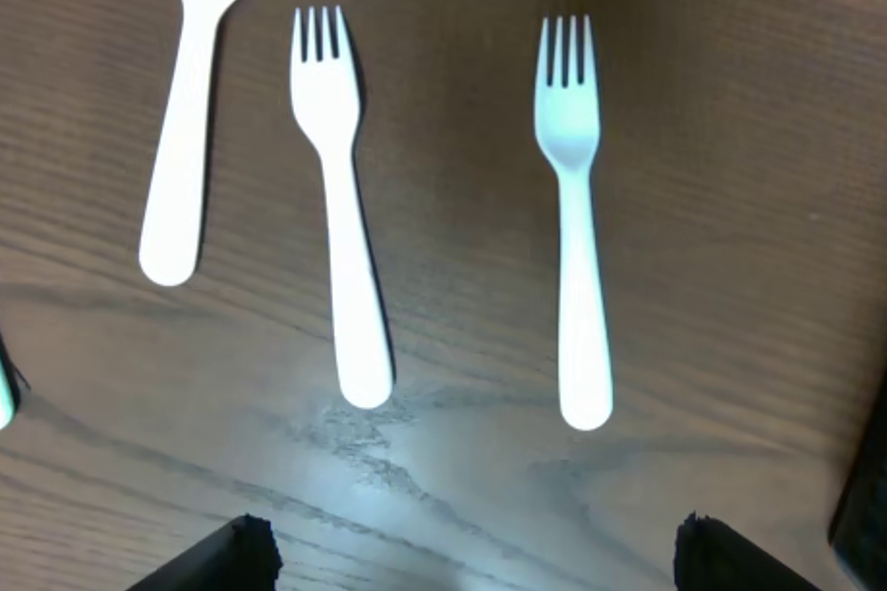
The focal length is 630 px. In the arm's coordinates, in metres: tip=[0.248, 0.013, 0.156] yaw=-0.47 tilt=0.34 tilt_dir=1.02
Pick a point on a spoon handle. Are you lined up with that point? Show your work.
Spoon handle: pixel (180, 155)
Where the gripper would land: (457, 365)
Offset right in the image ~ -0.110 m
Offset up in the image ~ 0.083 m
Image right, in the arm's axes = (cos(yaw), sin(yaw)) = (cos(-0.47), sin(-0.47)) = (0.892, -0.453)
Image up, in the arm's axes = (-sin(yaw), cos(yaw)) = (0.453, 0.892)
Move = offset right * image right + offset up * image up = -0.110 * (0.892, -0.453) + 0.083 * (0.453, 0.892) = (-0.061, 0.124) m
New position = tip + move = (0.248, 0.013) + (-0.061, 0.124) = (0.187, 0.137) m
Length of the move = sqrt((-0.061)**2 + 0.124**2) = 0.138 m
Lined up (within 0.02 m)? 0.138 >= 0.02, so no
